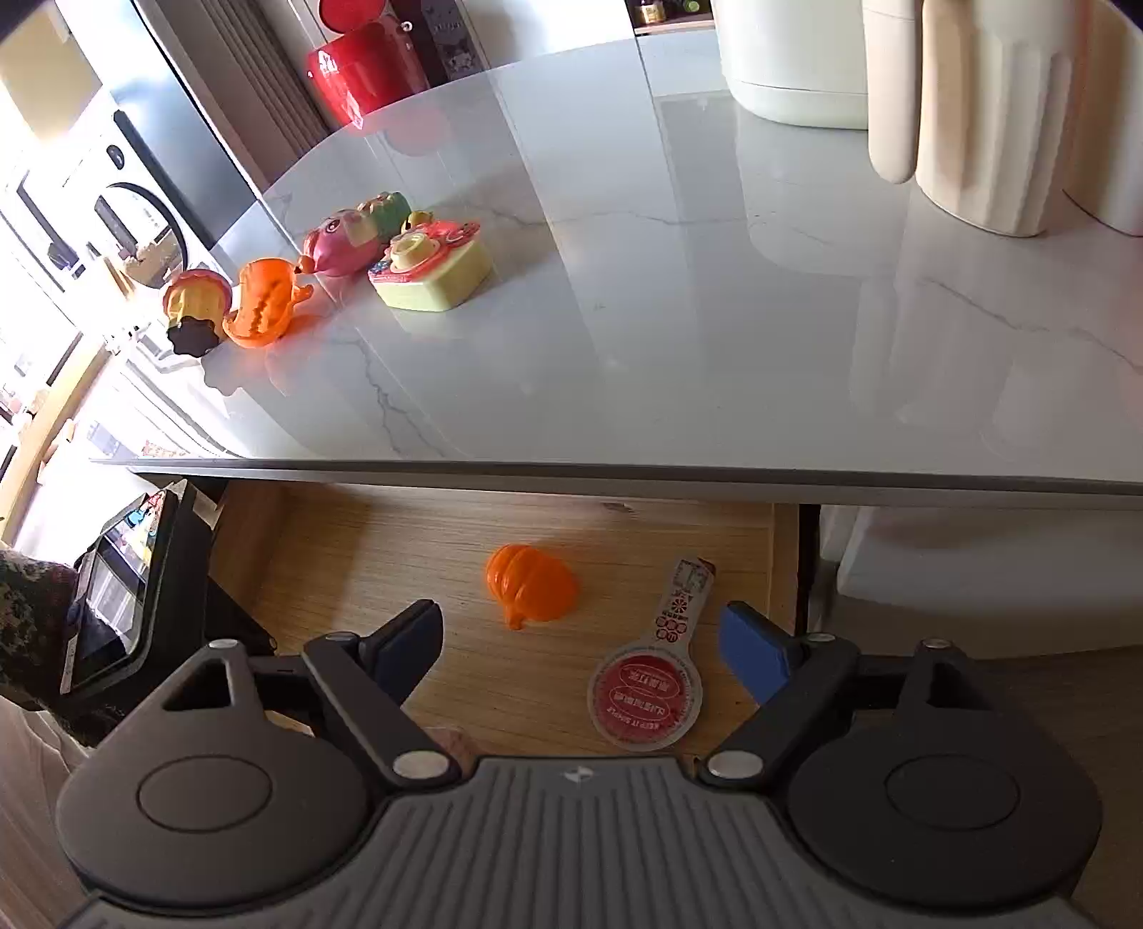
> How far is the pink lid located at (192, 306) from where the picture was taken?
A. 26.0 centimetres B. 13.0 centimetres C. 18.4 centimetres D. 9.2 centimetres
A
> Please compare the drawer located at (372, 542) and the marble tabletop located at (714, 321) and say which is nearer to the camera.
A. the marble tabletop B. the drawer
A
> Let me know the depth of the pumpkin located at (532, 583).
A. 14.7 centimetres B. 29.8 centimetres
B
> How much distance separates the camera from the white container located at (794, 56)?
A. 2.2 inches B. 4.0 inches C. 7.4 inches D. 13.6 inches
C
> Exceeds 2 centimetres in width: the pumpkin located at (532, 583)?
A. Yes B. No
A
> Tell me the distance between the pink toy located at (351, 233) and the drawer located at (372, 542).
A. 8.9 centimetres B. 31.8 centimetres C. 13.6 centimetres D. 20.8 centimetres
D
